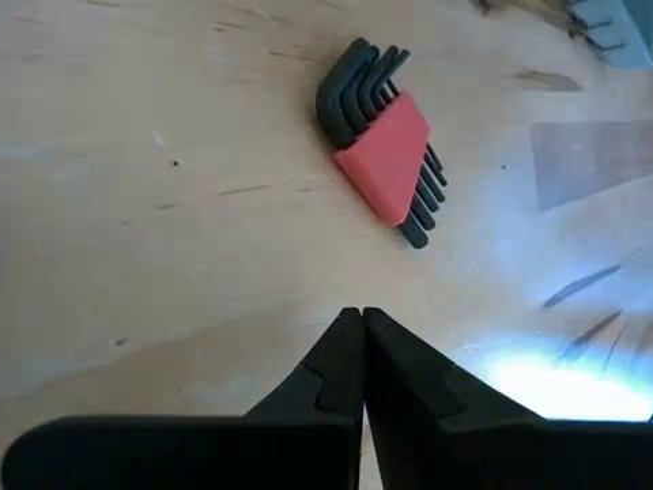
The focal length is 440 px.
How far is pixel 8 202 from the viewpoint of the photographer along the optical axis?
61 mm

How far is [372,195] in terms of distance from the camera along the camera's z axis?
0.109 meters

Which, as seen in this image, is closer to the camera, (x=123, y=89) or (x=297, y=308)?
(x=123, y=89)

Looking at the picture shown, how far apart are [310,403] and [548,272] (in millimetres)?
163

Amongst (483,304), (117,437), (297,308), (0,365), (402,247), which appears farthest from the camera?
(483,304)

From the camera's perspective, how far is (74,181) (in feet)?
0.219

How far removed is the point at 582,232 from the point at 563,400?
0.080m

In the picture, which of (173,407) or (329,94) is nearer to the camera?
(173,407)

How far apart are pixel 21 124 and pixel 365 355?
6.7 centimetres

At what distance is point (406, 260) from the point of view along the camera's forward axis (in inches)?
4.85

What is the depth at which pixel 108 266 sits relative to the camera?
0.070 meters

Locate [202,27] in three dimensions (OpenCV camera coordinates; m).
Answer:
(-0.024, -0.041, 0.083)

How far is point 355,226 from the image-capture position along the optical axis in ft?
0.361

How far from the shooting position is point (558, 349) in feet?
0.640

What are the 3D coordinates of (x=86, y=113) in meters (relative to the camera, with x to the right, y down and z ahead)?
(-0.038, -0.021, 0.068)

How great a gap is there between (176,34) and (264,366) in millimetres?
66

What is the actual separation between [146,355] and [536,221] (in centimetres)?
16.0

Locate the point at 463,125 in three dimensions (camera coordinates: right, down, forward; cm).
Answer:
(4.4, -3.8, 14.4)

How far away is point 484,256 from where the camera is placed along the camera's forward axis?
0.500ft

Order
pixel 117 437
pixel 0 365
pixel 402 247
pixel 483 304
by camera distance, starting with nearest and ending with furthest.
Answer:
pixel 117 437 → pixel 0 365 → pixel 402 247 → pixel 483 304

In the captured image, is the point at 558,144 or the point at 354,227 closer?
the point at 354,227

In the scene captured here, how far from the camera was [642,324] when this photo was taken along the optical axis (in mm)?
289
